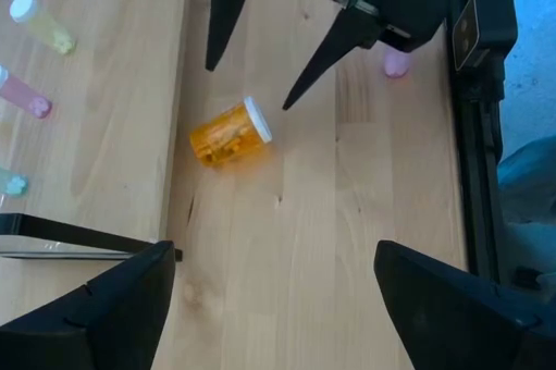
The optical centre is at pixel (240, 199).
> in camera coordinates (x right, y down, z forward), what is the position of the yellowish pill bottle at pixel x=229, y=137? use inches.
(-0.4, -2.2, 12.4)
